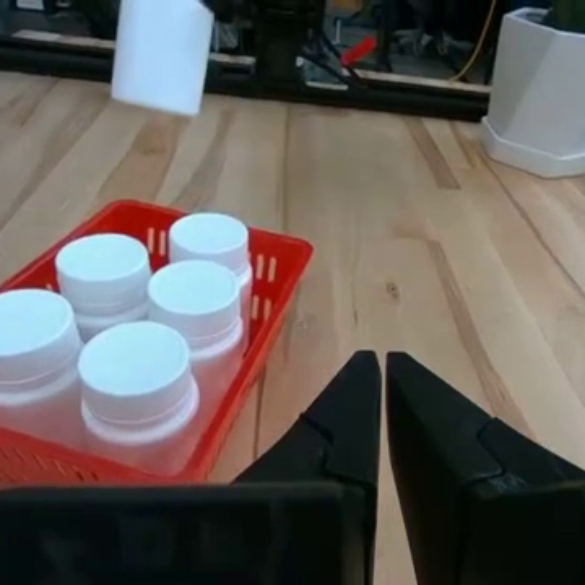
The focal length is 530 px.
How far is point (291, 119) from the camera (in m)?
0.589
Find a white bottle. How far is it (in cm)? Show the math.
Position in the image: (135, 359)
Endpoints: (138, 322), (138, 467)
Apparent size = 467 - 322 = 145 px
True size ≈ 5.0 cm
Depth = focal length · true size / apparent size = 530 · 5.0 / 145 = 18.3 cm
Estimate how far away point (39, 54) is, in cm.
60.0
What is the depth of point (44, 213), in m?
0.370
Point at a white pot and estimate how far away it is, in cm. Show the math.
Position in the image: (564, 72)
Endpoints: (546, 175), (575, 33)
Apparent size = √((575 - 546)² + (175 - 33)²) = 145 px
True size ≈ 13.6 cm
Depth = focal length · true size / apparent size = 530 · 13.6 / 145 = 49.7 cm
